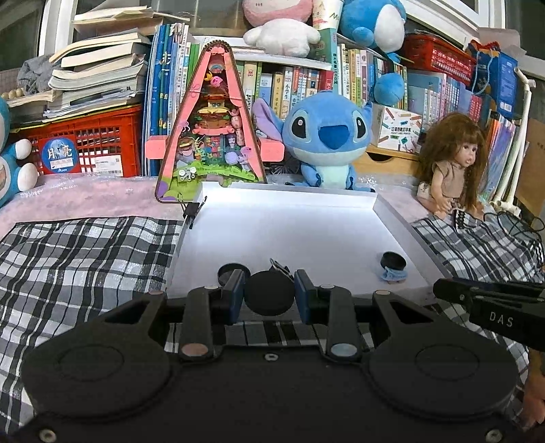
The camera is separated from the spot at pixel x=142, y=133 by 16.7 inches.
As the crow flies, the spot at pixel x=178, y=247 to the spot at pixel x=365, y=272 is 8.4 inches.
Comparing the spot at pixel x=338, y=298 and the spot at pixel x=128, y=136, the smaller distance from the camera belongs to the spot at pixel x=338, y=298.
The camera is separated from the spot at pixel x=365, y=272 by 11.2 inches.
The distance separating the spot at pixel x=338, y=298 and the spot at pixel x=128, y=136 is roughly 17.6 inches.
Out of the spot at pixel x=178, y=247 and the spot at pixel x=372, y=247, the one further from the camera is the spot at pixel x=372, y=247.
